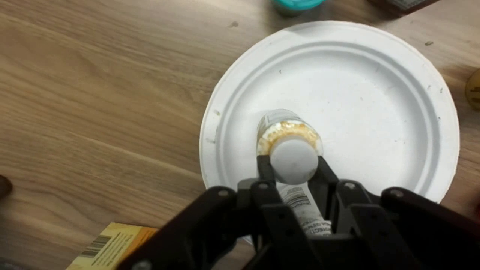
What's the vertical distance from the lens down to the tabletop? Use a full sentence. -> The lens's height over the tabletop is 25.5 centimetres.
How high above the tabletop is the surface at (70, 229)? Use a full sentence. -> Measured up from the tabletop, the surface at (70, 229) is at 0.0 centimetres.
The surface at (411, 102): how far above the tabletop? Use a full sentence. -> The surface at (411, 102) is 1.8 centimetres above the tabletop.
